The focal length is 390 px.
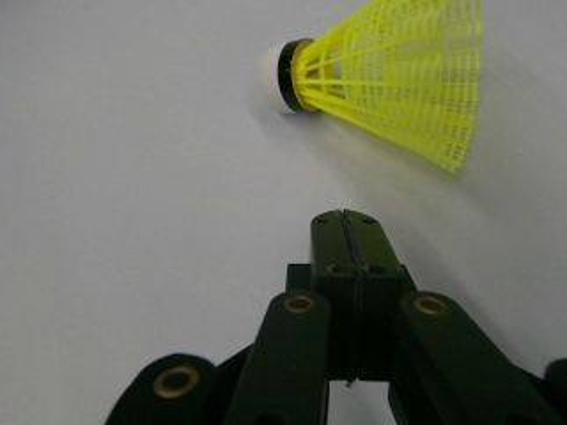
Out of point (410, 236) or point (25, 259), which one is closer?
point (410, 236)

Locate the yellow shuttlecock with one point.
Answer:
(388, 75)

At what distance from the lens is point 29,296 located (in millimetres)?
156

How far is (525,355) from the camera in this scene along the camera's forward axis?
106mm

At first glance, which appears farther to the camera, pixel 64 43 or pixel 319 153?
pixel 64 43

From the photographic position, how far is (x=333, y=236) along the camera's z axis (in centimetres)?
9.3

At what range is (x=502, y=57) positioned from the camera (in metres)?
0.144

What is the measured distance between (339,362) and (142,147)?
13.2cm

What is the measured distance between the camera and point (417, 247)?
0.125 m

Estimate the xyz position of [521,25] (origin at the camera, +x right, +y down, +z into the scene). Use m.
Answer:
(0.095, -0.075, 0.148)

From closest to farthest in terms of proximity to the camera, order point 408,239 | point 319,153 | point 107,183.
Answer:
point 408,239 < point 319,153 < point 107,183

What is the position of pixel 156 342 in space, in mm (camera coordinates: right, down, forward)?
(-44, 45, 135)

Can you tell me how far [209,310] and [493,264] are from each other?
0.311 feet

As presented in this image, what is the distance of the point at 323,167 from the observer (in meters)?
0.145

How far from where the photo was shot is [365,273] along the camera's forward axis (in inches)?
3.01

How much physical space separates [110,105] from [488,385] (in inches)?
7.43

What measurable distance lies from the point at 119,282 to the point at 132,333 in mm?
21

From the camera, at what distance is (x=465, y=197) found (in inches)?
5.02
